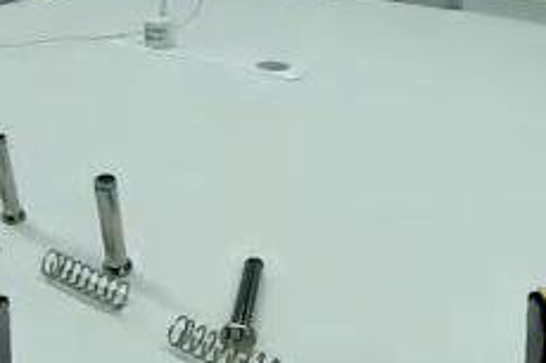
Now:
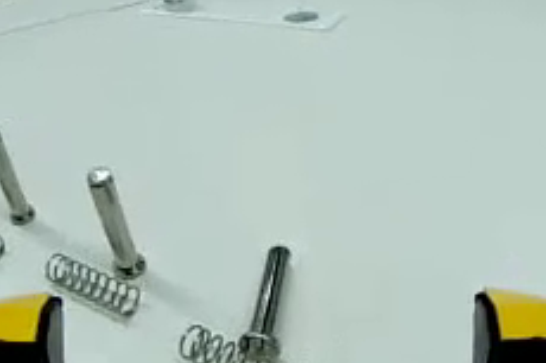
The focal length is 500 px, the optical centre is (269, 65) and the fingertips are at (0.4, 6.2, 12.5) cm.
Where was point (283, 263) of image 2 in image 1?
[257, 272]
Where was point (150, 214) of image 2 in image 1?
[137, 224]
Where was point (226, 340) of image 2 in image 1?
[209, 330]
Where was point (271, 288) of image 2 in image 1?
[247, 292]
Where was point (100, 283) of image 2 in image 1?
[93, 279]
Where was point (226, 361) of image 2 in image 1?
[209, 348]
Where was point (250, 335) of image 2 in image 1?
[231, 326]
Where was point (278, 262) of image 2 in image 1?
[253, 270]
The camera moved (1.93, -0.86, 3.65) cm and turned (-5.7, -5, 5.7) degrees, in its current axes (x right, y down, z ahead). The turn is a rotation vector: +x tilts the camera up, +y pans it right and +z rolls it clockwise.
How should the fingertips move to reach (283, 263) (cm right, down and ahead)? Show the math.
Same point in image 1: (257, 272)
Lens distortion: large, but it mostly cancels out here
Corrected for the turn = (257, 272) rotated by (5.7, 5, -5.7) degrees = (318, 215)
Parallax in y = 215 - 263 = -48 px
Pixels from centre = 215 - 65 = 150 px
Depth = (focal length * move down - pixels from centre * move ahead) / parallax = (500 * (-0.86) - 150 * 3.65) / (-48) = (-430 - 547.5) / (-48) = -977.5 / (-48) = 20.4 cm
Right of the camera ≈ 0.6 cm
Down from the camera ≈ 8.6 cm
From the fingertips = (right, down, depth) - fingertips = (0.6, 8.6, 20.4) - (0.4, 6.2, 12.5) = (0.2, 2.4, 7.9) cm
If I closed now, would that point be between the fingertips? no
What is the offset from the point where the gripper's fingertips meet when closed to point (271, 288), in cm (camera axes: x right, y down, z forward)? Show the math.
Same point in image 1: (247, 292)
Lens distortion: large, but it mostly cancels out here
Corrected for the turn = (247, 292) rotated by (5.7, 5, -5.7) degrees = (310, 234)
Parallax in y = 234 - 288 = -54 px
Pixels from centre = 234 - 65 = 169 px
Depth = (focal length * move down - pixels from centre * move ahead) / parallax = (500 * (-0.86) - 169 * 3.65) / (-54) = (-430 - 616.85) / (-54) = -1046.85 / (-54) = 19.4 cm
Right of the camera ≈ 0.1 cm
Down from the camera ≈ 9.3 cm
From the fingertips = (right, down, depth) - fingertips = (0.1, 9.3, 19.4) - (0.4, 6.2, 12.5) = (-0.3, 3.1, 6.9) cm
If I closed now, would that point be between the fingertips? no
